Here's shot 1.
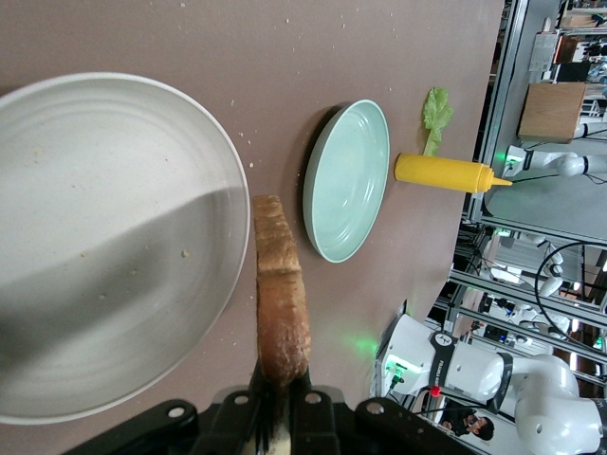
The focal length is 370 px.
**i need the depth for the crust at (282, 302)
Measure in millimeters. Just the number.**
128

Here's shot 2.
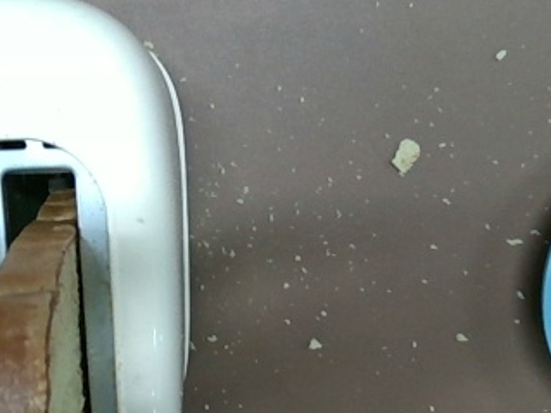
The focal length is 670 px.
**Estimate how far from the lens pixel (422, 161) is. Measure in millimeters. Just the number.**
401

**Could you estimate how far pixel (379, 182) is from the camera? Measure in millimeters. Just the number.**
399

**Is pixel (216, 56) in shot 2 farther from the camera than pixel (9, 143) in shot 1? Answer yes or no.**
Yes.

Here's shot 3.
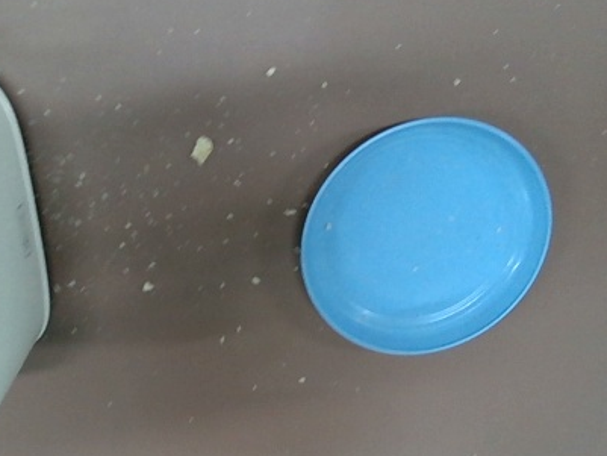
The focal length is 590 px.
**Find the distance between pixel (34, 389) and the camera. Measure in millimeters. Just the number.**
490

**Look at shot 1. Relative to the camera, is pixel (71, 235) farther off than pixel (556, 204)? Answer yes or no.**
No.

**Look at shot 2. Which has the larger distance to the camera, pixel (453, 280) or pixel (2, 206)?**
pixel (453, 280)

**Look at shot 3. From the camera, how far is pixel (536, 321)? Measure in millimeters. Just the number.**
535

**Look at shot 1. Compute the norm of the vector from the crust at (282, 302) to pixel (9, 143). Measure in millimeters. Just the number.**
145

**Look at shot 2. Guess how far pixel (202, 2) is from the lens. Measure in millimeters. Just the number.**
374

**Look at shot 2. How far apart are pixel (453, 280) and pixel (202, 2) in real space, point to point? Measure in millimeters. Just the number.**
216

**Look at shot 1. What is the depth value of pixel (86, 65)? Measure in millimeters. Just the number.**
193

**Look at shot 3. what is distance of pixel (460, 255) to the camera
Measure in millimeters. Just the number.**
494

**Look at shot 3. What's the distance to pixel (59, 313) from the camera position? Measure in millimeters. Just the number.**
468

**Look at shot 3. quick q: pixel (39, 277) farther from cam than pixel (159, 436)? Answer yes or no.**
No.

